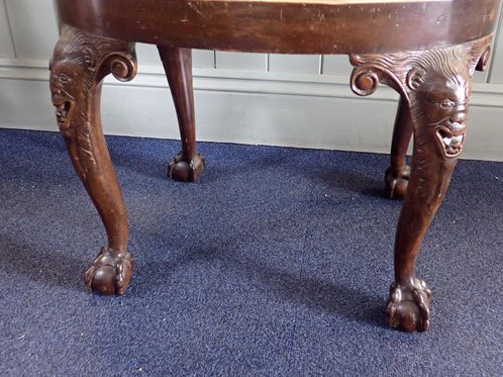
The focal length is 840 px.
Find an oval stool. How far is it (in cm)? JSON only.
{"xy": [277, 12], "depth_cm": 99.1}
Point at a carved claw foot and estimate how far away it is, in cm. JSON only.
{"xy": [409, 306], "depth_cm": 116.2}
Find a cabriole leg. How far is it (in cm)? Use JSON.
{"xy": [431, 152], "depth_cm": 105.4}
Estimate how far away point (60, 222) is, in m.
1.403
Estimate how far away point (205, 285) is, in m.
1.254
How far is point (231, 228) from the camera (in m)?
1.401
